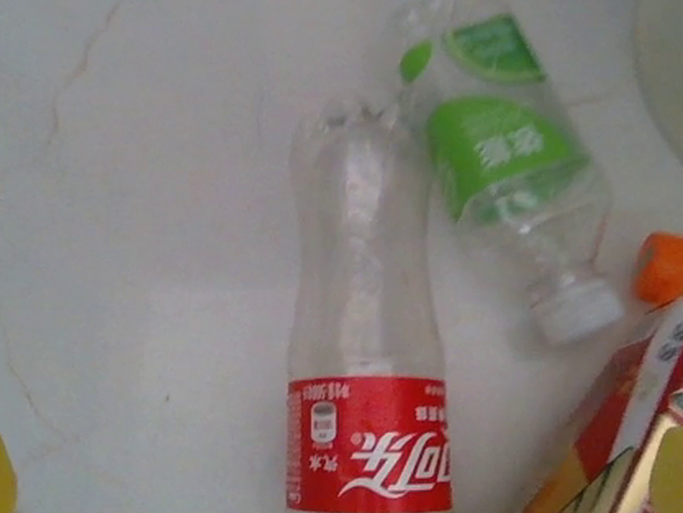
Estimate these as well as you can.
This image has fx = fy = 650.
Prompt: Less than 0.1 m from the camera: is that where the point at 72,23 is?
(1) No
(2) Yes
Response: (1)

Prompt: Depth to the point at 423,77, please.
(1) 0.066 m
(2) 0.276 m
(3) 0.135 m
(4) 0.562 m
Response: (2)

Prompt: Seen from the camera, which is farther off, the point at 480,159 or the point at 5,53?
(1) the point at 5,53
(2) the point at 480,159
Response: (1)

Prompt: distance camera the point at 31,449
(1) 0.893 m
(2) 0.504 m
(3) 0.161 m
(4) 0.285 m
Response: (4)

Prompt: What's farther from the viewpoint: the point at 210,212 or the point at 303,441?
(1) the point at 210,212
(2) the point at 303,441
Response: (1)

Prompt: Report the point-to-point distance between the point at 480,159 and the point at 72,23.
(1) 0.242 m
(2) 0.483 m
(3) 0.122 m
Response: (1)

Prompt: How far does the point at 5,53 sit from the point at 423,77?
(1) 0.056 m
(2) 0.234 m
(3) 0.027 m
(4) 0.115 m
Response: (2)

